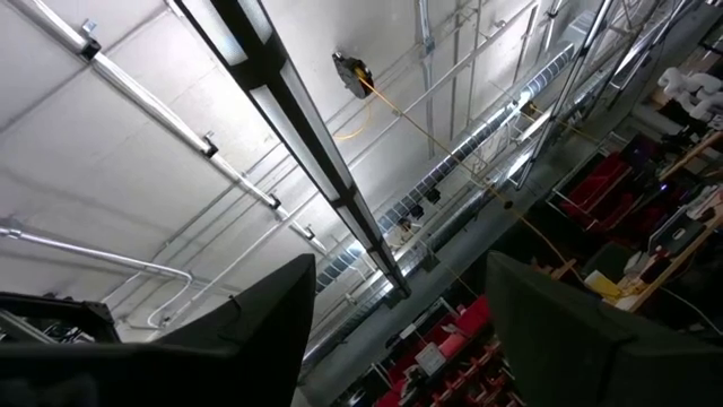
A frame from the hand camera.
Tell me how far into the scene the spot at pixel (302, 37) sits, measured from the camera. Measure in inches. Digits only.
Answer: 92.4
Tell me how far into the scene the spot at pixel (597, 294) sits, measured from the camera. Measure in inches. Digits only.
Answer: 91.1
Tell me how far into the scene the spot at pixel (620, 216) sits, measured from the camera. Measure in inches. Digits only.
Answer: 166.6
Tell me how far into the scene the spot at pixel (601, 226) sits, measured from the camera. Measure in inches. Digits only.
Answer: 171.1
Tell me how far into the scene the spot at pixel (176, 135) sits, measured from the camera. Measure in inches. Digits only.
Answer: 87.1
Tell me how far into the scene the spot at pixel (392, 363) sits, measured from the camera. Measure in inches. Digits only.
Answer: 179.0
